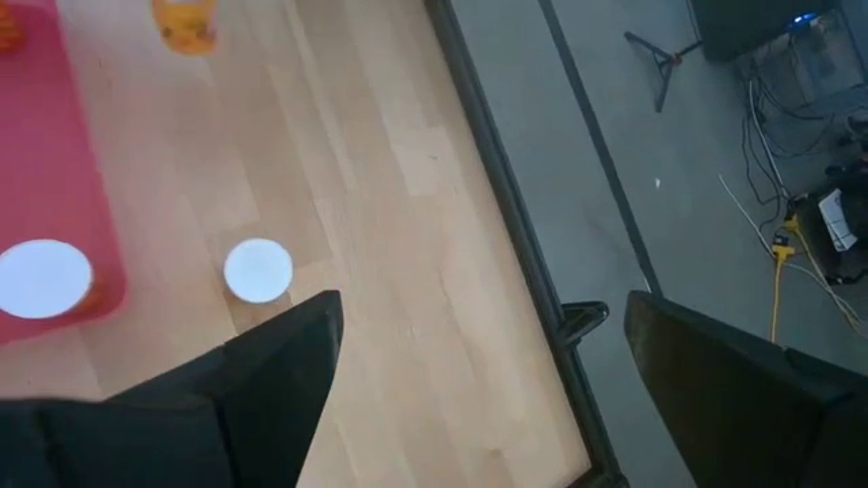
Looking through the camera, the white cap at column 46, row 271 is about 25.0 cm away.
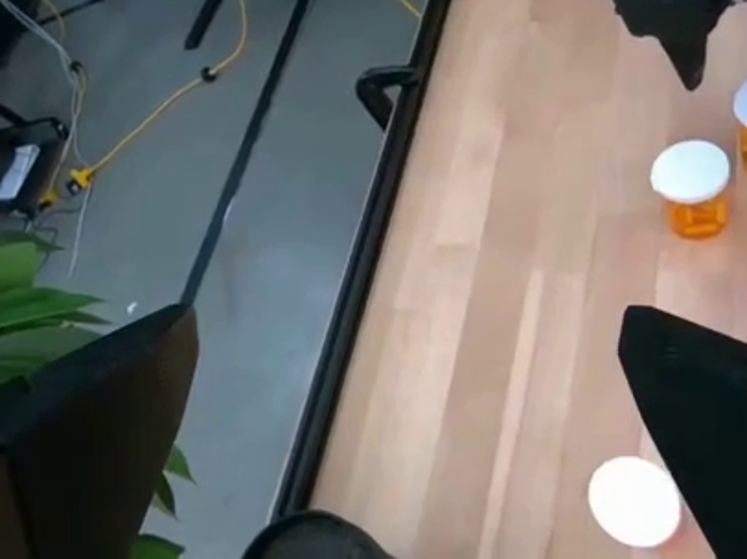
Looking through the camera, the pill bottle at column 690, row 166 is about 39.3 cm away.
